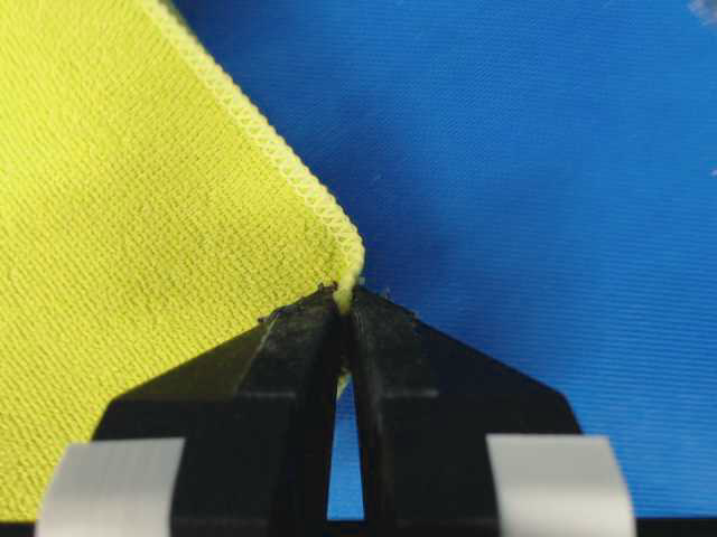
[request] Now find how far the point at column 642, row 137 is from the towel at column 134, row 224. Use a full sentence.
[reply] The actual distance between the towel at column 134, row 224 and the point at column 642, row 137 is close to 0.126 m.
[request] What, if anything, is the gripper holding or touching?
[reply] The gripper is pinching the corner of a yellow cloth.
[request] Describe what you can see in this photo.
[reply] A yellow cloth with a stitched edge fills the left side of the view, lying over a blue fabric surface. Two black gripper fingers with white patches reach in from the bottom and meet at the corner of the yellow cloth.
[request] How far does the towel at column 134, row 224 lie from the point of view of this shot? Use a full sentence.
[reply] The z-distance from the camera to the towel at column 134, row 224 is 0.173 m.
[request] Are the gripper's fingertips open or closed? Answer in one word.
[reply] Closed
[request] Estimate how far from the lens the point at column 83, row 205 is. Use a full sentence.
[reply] Along the camera's viewing axis, the point at column 83, row 205 is 0.174 m out.
